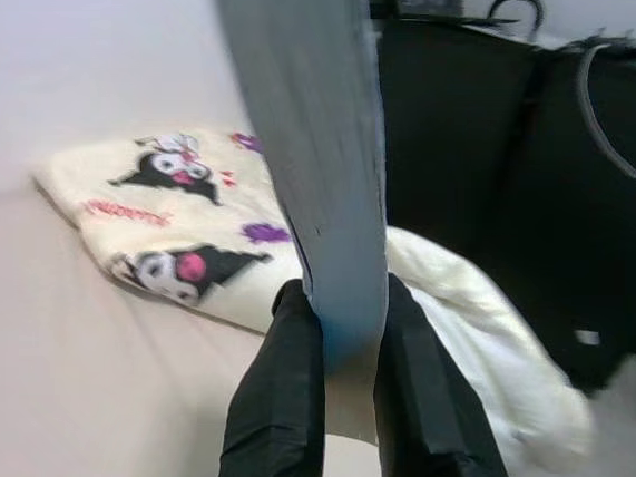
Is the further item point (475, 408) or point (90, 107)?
point (90, 107)

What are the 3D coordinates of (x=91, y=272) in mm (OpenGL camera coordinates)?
(-363, -54, -722)

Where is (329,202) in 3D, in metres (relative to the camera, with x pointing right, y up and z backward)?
(0.002, 0.005, -0.067)

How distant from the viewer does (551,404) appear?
21.57 inches

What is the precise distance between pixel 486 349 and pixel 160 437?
40.4cm

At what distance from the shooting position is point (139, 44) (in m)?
0.88

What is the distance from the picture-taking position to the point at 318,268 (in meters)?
0.07

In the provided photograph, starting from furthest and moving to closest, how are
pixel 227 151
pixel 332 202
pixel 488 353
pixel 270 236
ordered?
pixel 227 151 > pixel 270 236 > pixel 488 353 > pixel 332 202

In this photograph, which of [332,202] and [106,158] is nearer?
[332,202]

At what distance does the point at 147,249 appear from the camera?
68.3 centimetres

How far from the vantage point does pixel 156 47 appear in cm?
90.2

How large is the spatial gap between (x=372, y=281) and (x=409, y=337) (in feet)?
0.03

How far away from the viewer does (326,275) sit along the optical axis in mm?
74

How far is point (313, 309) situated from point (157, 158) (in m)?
0.92

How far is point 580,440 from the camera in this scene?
1.845 ft

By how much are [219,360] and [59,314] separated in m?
0.24

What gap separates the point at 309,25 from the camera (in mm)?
70

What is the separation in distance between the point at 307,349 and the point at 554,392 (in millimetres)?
583

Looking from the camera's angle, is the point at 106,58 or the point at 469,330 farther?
the point at 106,58

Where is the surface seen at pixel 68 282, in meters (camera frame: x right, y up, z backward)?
(-0.389, -0.069, -0.701)

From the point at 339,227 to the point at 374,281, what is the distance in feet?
0.04

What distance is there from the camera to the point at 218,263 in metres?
0.64

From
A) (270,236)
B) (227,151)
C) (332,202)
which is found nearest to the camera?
(332,202)
